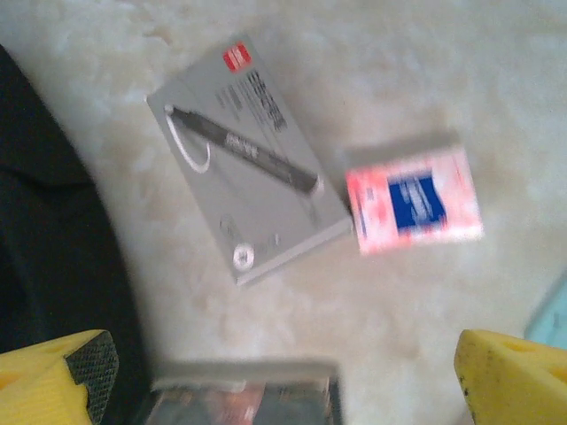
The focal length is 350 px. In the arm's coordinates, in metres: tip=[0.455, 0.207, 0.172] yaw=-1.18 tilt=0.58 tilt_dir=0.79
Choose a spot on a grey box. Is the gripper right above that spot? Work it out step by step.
Grey box: pixel (248, 168)
Going straight down, the gripper lands at: (339, 284)
Gap right in the picture ≈ -0.053 m
Gap up in the picture ≈ 0.077 m
Picture right, in the arm's axes = (cos(yaw), sin(yaw)) = (cos(-1.18), sin(-1.18)) = (0.381, -0.925)
Picture up, in the arm's axes = (-sin(yaw), cos(yaw)) = (0.925, 0.381)
Move = gap right * picture right + gap up * picture up = -0.053 * (0.381, -0.925) + 0.077 * (0.925, 0.381) = (0.051, 0.078) m
Goal = tip + move = (0.455, 0.207) + (0.051, 0.078) = (0.506, 0.285) m
Distance to move = sqrt(0.051^2 + 0.078^2) = 0.093 m
Lined up (within 0.02 m)? 0.093 >= 0.02, so no
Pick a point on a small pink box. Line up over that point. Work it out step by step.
Small pink box: pixel (414, 199)
Going straight down, the gripper lands at: (339, 284)
Gap right in the picture ≈ 0.048 m
Gap up in the picture ≈ 0.055 m
Picture right, in the arm's axes = (cos(yaw), sin(yaw)) = (cos(-1.18), sin(-1.18)) = (0.381, -0.925)
Picture up, in the arm's axes = (-sin(yaw), cos(yaw)) = (0.925, 0.381)
Move = gap right * picture right + gap up * picture up = 0.048 * (0.381, -0.925) + 0.055 * (0.925, 0.381) = (0.069, -0.023) m
Goal = tip + move = (0.455, 0.207) + (0.069, -0.023) = (0.524, 0.184) m
Distance to move = sqrt(0.069^2 + (-0.023)^2) = 0.073 m
Lined up to begin with (within 0.02 m)? 0.073 >= 0.02, so no
